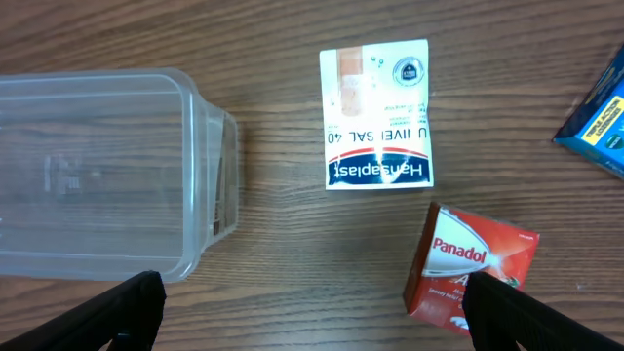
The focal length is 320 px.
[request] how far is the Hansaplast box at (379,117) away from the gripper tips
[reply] My estimate: 16.5cm.
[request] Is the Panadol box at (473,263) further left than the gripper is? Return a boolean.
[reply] false
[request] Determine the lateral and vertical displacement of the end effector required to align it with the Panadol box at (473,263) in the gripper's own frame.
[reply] Go 11.9cm right and 8.3cm down.
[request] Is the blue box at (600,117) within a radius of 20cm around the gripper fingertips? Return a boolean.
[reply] false
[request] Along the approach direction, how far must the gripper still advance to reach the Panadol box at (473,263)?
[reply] 11.0cm along the approach axis.
